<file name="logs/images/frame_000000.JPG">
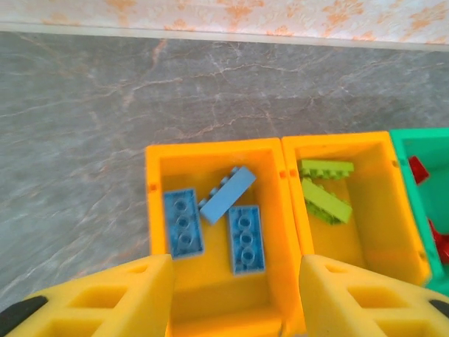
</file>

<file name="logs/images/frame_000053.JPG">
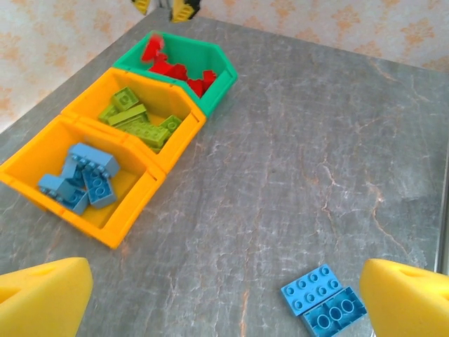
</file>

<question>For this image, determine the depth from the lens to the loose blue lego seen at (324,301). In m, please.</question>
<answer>~0.301 meters</answer>
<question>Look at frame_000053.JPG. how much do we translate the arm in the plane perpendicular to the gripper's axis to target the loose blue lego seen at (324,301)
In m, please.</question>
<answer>Right: 0.110 meters and down: 0.190 meters</answer>
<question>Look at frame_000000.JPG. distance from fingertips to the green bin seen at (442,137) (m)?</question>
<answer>~0.321 meters</answer>
